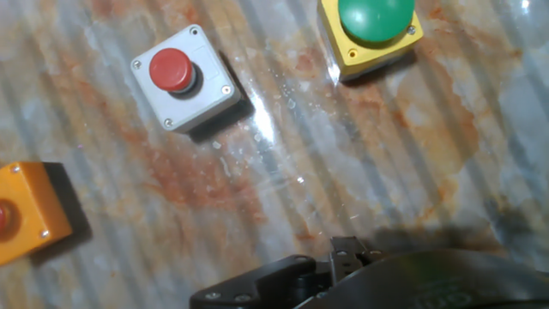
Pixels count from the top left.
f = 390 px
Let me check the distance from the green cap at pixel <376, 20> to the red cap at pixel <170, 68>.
0.168 m
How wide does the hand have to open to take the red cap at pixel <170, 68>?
0.034 m
